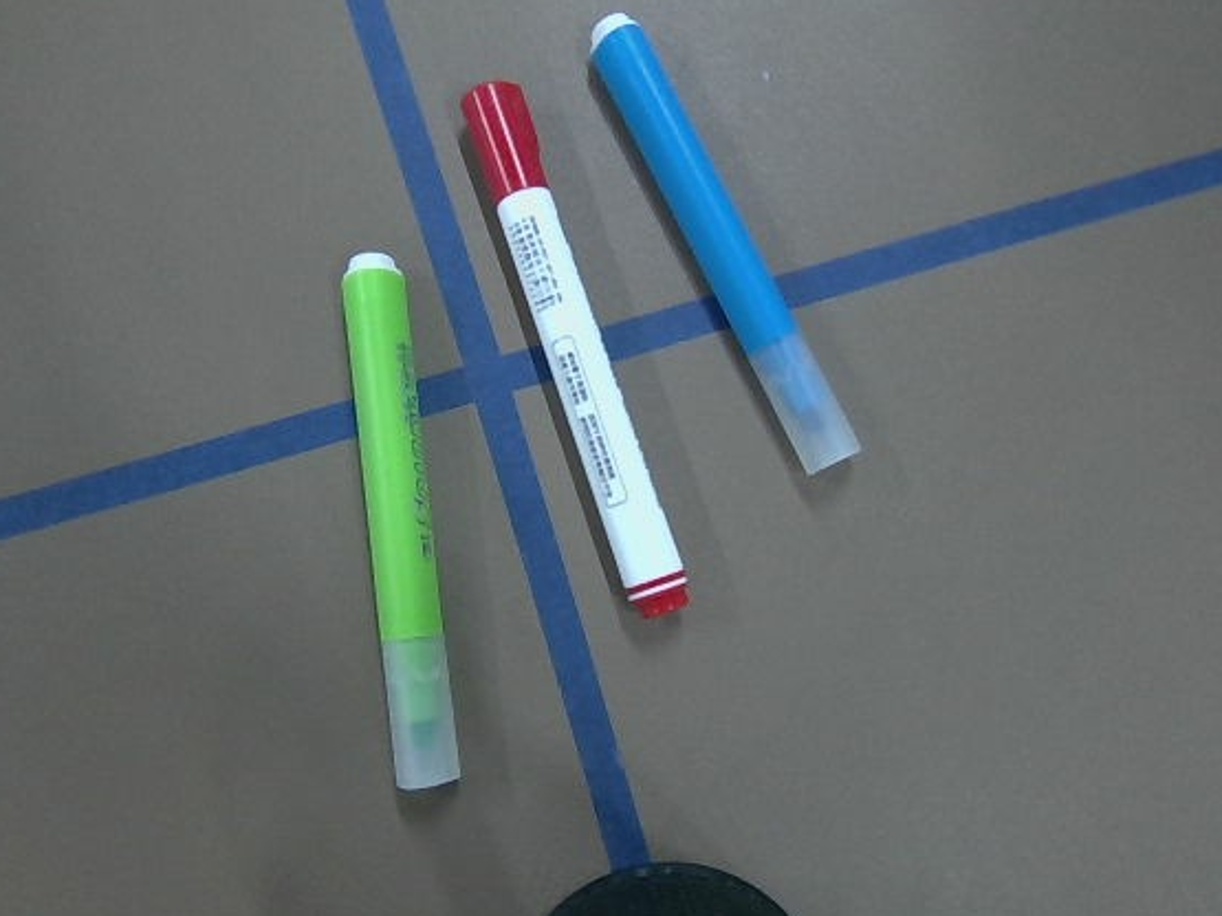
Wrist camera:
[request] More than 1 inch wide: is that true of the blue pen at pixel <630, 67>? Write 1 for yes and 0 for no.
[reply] 0
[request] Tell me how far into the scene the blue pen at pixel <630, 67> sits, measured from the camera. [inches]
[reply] 10.6
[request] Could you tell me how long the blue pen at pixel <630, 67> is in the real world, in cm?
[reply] 13.2
